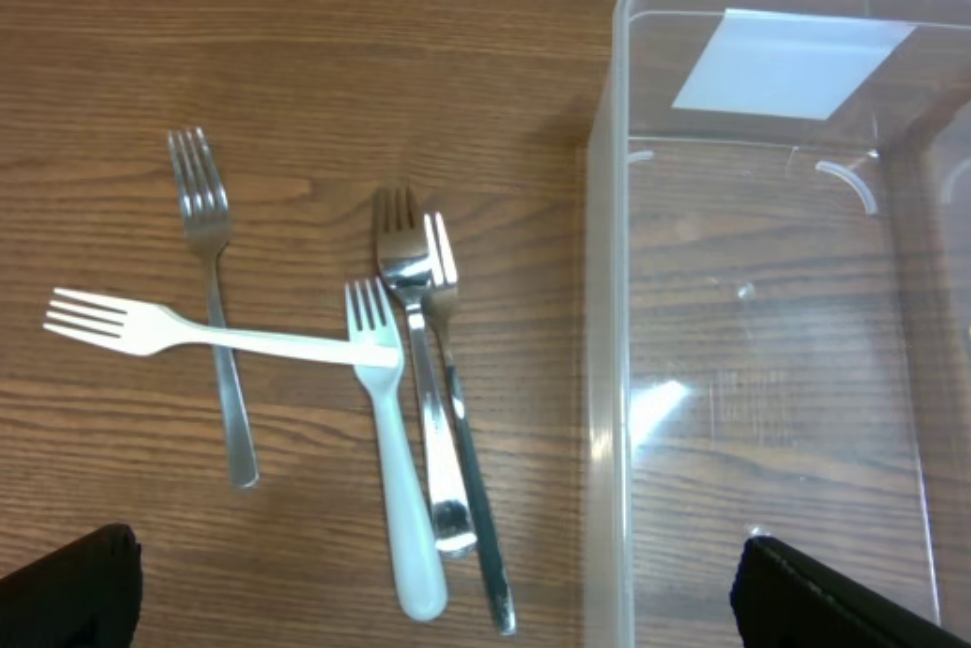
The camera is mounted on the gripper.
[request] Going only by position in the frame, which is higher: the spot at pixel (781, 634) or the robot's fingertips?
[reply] the robot's fingertips
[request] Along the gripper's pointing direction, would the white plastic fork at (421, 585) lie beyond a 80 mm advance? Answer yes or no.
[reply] yes
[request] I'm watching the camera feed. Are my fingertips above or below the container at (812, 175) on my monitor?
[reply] below
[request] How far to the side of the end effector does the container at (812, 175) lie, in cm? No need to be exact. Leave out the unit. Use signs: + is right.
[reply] 20
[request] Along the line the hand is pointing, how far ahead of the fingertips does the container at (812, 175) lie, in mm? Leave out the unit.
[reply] 266
